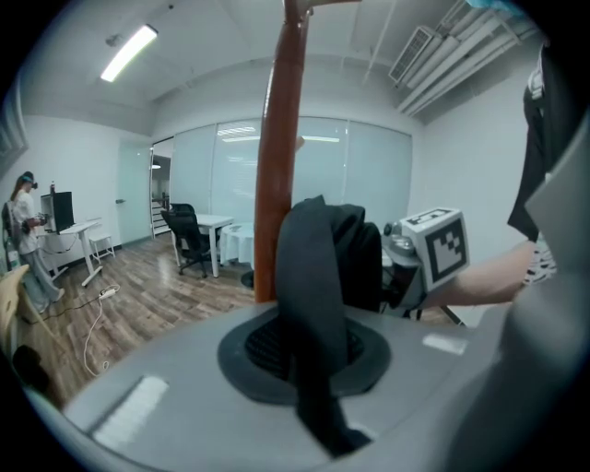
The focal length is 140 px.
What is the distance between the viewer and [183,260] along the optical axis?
1.957 metres

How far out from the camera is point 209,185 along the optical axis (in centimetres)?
218.5

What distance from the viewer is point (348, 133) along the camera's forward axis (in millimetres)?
1795

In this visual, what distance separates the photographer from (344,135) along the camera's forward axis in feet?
5.941

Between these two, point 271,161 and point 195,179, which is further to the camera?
point 195,179

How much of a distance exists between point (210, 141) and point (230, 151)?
20.47 inches

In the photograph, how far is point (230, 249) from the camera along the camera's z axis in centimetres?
138.9

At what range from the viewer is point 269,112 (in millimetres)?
101

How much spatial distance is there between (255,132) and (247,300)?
246.0 cm

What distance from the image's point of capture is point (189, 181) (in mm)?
2211

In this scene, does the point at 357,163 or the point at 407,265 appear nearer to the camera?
the point at 407,265

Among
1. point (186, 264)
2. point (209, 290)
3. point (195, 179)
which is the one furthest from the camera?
point (195, 179)

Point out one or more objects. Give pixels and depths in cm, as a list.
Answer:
- black garment [317, 303]: 8.1 cm

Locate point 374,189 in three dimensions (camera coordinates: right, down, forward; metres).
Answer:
(1.228, -0.673, 1.940)

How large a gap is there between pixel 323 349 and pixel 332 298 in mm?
35

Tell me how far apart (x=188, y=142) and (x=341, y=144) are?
9.309 ft

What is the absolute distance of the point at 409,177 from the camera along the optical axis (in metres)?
1.819

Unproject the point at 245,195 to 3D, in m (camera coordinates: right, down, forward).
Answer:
(-0.816, -0.603, 2.160)
